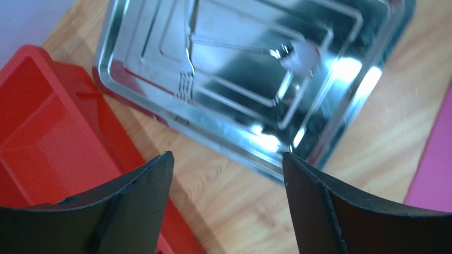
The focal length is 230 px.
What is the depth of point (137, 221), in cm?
9.2
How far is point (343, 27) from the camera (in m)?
0.256
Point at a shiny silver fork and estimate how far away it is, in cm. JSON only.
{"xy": [184, 94], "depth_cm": 31.5}
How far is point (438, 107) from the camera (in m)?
0.247
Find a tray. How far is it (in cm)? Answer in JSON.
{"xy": [258, 111], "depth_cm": 29.5}
